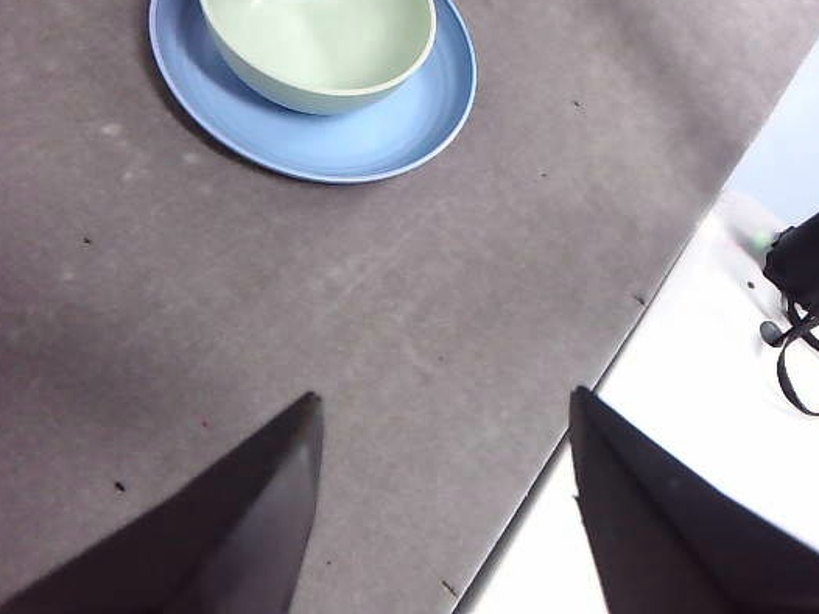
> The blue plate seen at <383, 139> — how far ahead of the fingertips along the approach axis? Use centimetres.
approximately 34.1 centimetres
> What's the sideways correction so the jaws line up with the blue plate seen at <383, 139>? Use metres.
0.043 metres to the left
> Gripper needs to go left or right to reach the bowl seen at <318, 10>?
left
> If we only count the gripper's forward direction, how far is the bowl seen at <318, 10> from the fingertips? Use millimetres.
approximately 395 millimetres
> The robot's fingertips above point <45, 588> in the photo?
yes
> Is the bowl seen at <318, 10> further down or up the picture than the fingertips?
up
